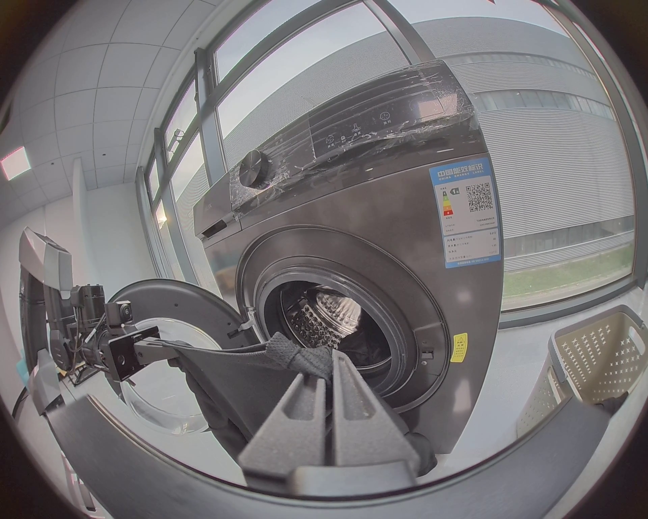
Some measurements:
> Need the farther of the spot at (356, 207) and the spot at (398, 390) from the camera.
spot at (398, 390)
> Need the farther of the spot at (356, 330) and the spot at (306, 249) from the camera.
spot at (356, 330)
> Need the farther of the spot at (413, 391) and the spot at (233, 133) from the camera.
spot at (233, 133)
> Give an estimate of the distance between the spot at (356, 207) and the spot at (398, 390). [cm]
32.9
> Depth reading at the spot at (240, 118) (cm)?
106.4
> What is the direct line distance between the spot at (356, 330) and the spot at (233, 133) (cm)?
161.3
